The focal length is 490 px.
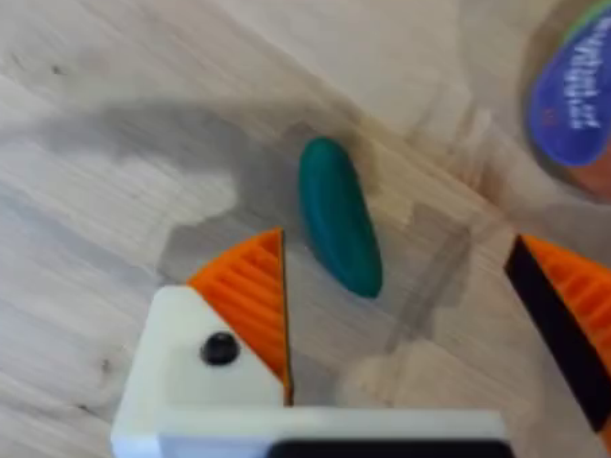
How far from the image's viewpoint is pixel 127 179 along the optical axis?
25.8 cm

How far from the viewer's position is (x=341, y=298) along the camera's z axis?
294mm

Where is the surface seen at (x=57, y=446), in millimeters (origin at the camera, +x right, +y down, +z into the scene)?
(-139, 122, 266)

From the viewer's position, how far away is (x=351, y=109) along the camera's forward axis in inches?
11.13

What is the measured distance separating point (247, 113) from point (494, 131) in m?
0.15

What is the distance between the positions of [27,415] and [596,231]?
36.2 centimetres

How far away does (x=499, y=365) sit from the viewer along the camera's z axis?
32.5 cm

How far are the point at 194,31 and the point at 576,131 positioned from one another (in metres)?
0.21

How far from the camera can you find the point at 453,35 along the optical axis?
0.959 ft

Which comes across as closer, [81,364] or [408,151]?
[81,364]

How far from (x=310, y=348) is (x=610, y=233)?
21.1 cm

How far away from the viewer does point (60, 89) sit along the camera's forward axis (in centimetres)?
24.6

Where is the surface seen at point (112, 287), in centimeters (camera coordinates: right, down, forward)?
(-10.5, 3.2, 26.2)

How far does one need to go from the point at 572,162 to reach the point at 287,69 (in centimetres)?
16.6

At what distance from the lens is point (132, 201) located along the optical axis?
26.0 cm

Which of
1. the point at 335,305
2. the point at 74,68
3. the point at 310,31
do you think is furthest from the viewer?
the point at 335,305

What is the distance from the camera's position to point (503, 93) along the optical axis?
0.30 meters

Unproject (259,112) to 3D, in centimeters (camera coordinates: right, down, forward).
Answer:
(-2.5, -6.4, 27.1)

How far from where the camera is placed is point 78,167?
0.25 m

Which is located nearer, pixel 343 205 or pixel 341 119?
pixel 343 205

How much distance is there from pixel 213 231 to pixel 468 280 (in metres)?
0.16

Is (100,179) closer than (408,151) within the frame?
Yes

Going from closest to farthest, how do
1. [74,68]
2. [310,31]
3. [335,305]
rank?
[74,68], [310,31], [335,305]
